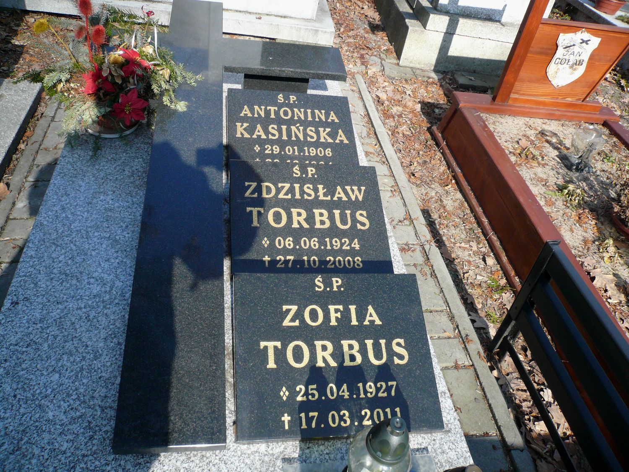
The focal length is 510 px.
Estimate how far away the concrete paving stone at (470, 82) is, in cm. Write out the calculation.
Opposite edges: (453, 79), (493, 83)
True size ≈ 22.9 cm
Size in the image = √((493 - 453)² + (83 - 79)²) = 40 px
Distance from the camera = focal length × true size / size in the image = 510 × 22.9 / 40 = 292.0 cm
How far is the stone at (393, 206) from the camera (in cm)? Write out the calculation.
Opposite edges: (388, 191), (400, 221)
True size ≈ 12.7 cm
Size in the image = √((400 - 388)² + (221 - 191)²) = 32 px
Distance from the camera = focal length × true size / size in the image = 510 × 12.7 / 32 = 202.4 cm
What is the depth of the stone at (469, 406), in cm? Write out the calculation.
Opposite edges: (459, 369), (482, 434)
True size ≈ 19.5 cm
Size in the image = √((482 - 459)² + (434 - 369)²) = 69 px
Distance from the camera = focal length × true size / size in the image = 510 × 19.5 / 69 = 144.1 cm
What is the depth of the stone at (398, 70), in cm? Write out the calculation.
Opposite edges: (383, 67), (415, 76)
True size ≈ 18.9 cm
Size in the image = √((415 - 383)² + (76 - 67)²) = 33 px
Distance from the camera = focal length × true size / size in the image = 510 × 18.9 / 33 = 292.1 cm
